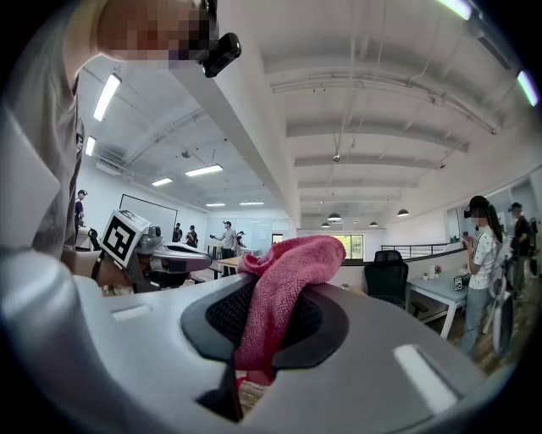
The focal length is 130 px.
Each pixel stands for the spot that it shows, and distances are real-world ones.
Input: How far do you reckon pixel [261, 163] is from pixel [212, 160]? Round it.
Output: Best guess: 3.1m.
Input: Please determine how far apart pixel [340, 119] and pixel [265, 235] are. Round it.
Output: Just about 5.3m.
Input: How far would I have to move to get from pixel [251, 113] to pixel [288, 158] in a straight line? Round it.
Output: I get 2.2m.
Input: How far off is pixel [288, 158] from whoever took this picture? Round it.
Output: Looks like 3.1m.
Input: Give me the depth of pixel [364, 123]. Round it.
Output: 2.1m.
